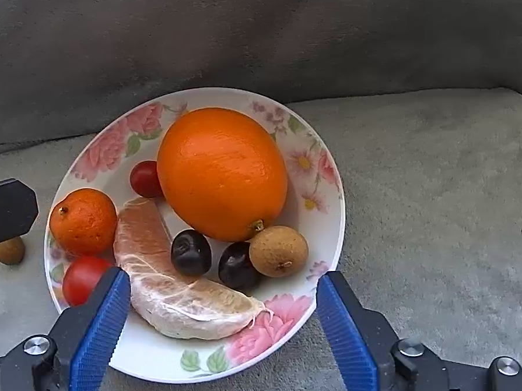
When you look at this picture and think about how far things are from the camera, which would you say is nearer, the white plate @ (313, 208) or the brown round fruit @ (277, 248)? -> From the camera's viewpoint, the closer of the white plate @ (313, 208) and the brown round fruit @ (277, 248) is the brown round fruit.
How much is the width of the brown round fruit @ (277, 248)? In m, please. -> The breadth of the brown round fruit @ (277, 248) is about 0.03 m.
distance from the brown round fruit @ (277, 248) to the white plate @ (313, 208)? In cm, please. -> As the crow flies, the brown round fruit @ (277, 248) to the white plate @ (313, 208) is 4 cm.
